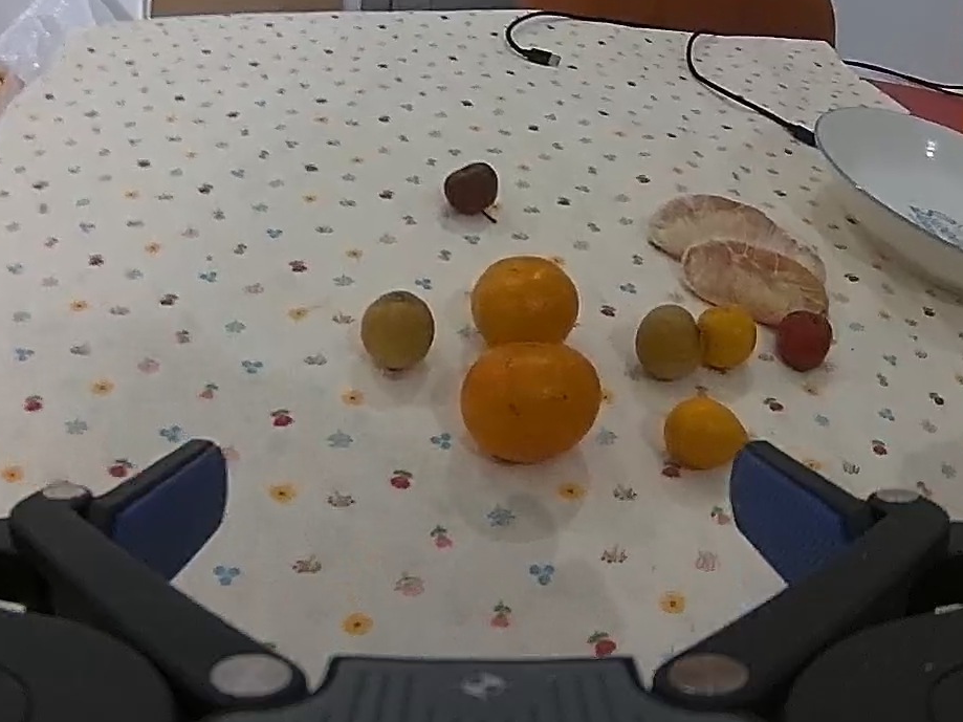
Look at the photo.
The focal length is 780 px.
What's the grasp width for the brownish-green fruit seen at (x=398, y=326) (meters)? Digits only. 0.025
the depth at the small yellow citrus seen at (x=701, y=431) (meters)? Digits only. 0.239
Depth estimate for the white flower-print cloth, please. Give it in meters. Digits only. 0.312
